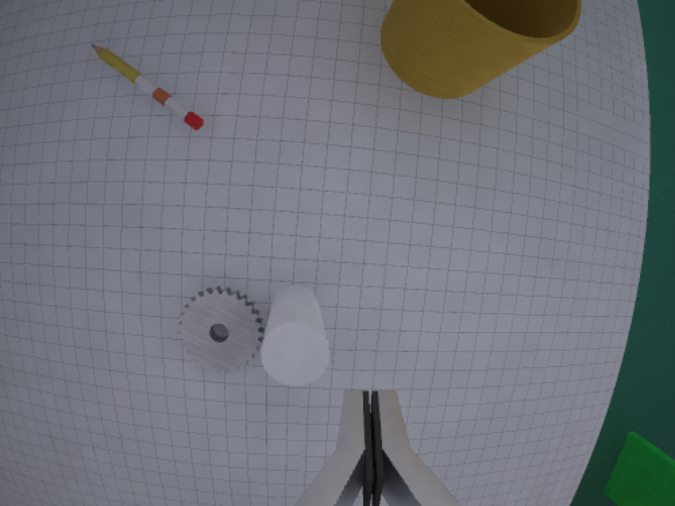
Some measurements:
(1) What depth does the camera see the cylinder at (x=294, y=339) at?
[A] 7 inches
[B] 14 inches
[C] 29 inches
Solution: A
(2) What depth does the camera see point (x=666, y=381) at?
[A] 13 inches
[B] 23 inches
[C] 74 inches
[D] 42 inches
Solution: D
(3) What depth does the camera see point (x=504, y=363) at?
[A] 11 inches
[B] 6 inches
Solution: A
